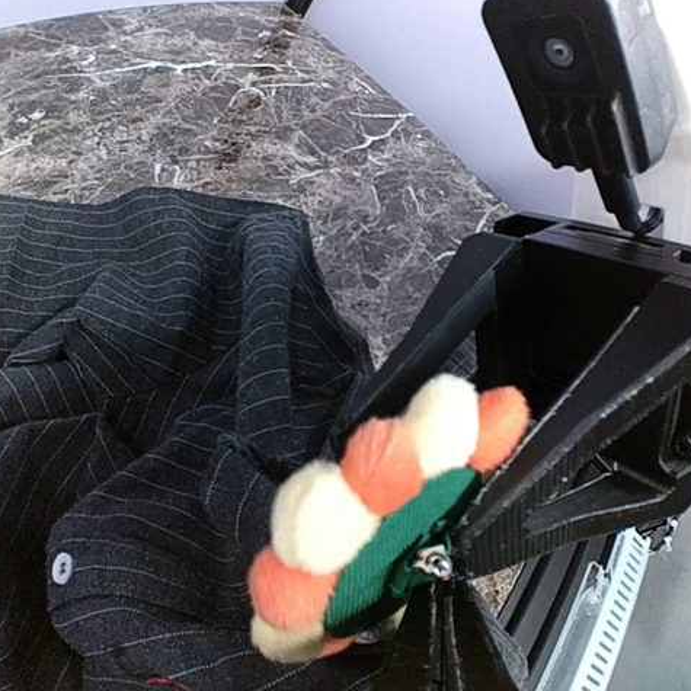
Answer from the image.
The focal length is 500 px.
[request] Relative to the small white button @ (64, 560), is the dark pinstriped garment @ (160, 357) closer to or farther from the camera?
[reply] farther
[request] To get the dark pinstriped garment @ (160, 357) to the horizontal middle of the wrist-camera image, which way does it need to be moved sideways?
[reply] right
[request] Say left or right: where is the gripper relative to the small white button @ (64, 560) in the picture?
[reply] right
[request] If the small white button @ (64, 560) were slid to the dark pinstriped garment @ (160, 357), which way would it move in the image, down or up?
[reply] up
